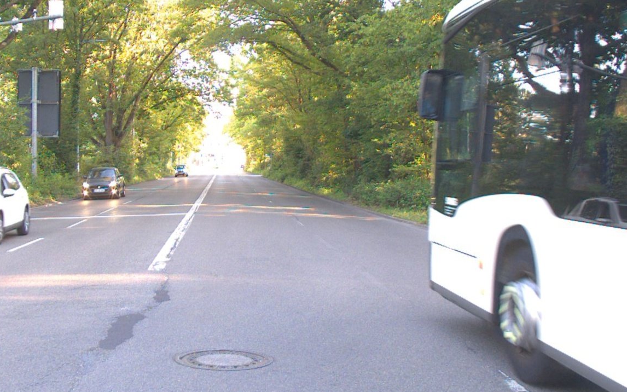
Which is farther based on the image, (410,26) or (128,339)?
(410,26)

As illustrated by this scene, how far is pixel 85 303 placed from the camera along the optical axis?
956 cm

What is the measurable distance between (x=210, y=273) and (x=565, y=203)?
720 centimetres

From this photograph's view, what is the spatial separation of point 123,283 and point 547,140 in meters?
6.53

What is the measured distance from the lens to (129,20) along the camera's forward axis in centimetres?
6054

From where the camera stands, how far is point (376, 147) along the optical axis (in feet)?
118

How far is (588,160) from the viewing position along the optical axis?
19.5 feet

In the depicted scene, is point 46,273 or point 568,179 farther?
point 46,273

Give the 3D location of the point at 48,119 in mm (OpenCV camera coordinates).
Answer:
(-12475, -3409, 40696)

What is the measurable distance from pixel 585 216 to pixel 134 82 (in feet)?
202

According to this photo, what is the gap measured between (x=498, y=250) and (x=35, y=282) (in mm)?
6695

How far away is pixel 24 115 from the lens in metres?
35.8

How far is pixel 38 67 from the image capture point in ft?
151

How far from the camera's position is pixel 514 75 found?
679 centimetres

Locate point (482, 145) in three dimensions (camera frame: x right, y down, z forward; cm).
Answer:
(138, -40, 740)

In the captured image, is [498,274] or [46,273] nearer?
[498,274]

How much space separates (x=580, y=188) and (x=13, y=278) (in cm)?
853

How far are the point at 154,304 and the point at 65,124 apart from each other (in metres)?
39.4

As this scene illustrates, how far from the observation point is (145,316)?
28.4 feet

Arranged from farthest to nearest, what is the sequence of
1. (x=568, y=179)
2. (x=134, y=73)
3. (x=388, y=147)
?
1. (x=134, y=73)
2. (x=388, y=147)
3. (x=568, y=179)

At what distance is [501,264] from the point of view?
275 inches

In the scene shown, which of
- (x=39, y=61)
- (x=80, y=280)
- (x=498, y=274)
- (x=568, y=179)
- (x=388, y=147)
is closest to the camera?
(x=568, y=179)

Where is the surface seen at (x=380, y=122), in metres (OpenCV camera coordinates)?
(2.49, -2.62, 33.35)
